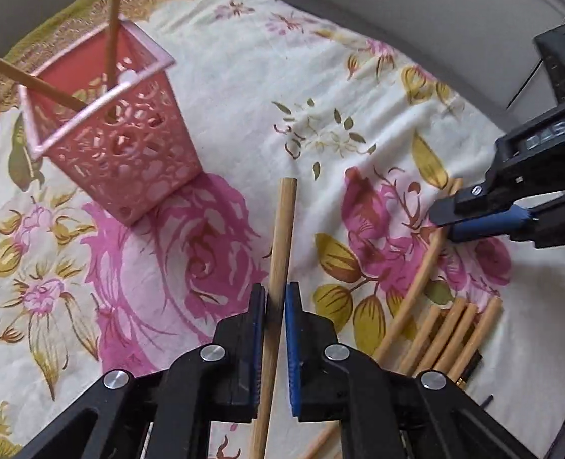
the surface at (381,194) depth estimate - 20.3 cm
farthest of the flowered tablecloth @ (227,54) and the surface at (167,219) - The flowered tablecloth @ (227,54)
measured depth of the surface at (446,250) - 18.9 cm
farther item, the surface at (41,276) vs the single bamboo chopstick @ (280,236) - The surface at (41,276)
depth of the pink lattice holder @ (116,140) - 13.2 cm
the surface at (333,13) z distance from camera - 66.8 cm
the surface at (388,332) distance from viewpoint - 17.2 cm
